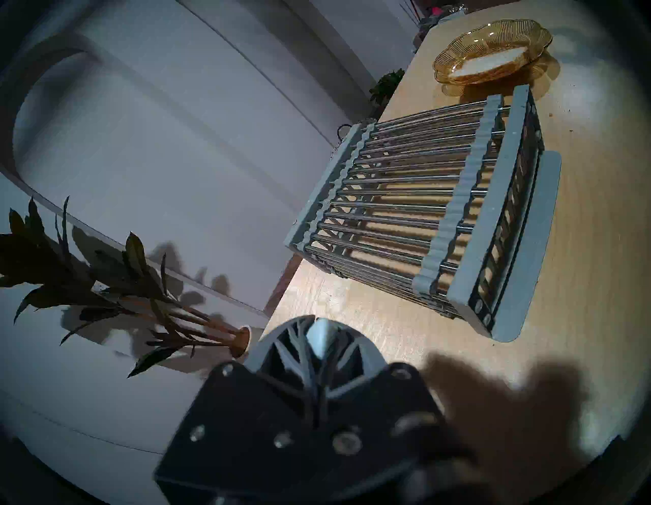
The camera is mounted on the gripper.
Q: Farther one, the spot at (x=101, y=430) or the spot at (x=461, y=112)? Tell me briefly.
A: The more distant is the spot at (x=101, y=430).
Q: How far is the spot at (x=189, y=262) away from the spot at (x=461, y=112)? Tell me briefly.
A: roughly 1.60 metres
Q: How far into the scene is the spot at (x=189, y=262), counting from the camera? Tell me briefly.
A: Looks like 1.50 metres.
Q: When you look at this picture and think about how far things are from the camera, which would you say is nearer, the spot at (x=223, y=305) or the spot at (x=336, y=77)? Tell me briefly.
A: The spot at (x=223, y=305) is closer to the camera.
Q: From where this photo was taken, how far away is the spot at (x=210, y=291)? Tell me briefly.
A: Looks like 1.50 metres.
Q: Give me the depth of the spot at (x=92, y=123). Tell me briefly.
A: That's 1.07 metres.
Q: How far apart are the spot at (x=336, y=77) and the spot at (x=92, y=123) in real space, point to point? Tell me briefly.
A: Approximately 1.79 metres.
